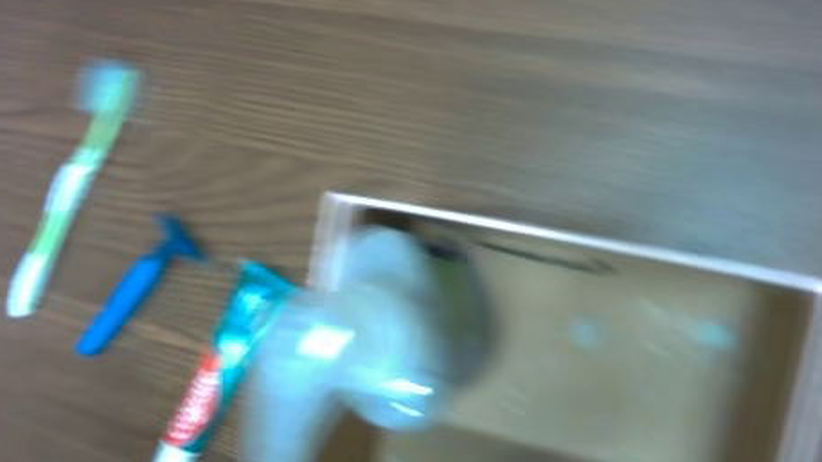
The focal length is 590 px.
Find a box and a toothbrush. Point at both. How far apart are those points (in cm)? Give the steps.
Box: at (653, 382), depth ≈ 30.5 cm
Toothbrush: at (110, 78), depth ≈ 37.9 cm
Difference in the image plane ≈ 38.1 cm
Depth difference = 37.9 − 30.5 = 7.4 cm
Total distance = √(difference in the image plane² + depth difference²) = √(38.1² + 7.4²) = 38.8 cm
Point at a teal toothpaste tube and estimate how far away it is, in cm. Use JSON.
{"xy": [261, 293], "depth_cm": 35.4}
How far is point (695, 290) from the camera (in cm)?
29.8
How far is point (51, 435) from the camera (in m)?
0.410
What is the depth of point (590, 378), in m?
0.313
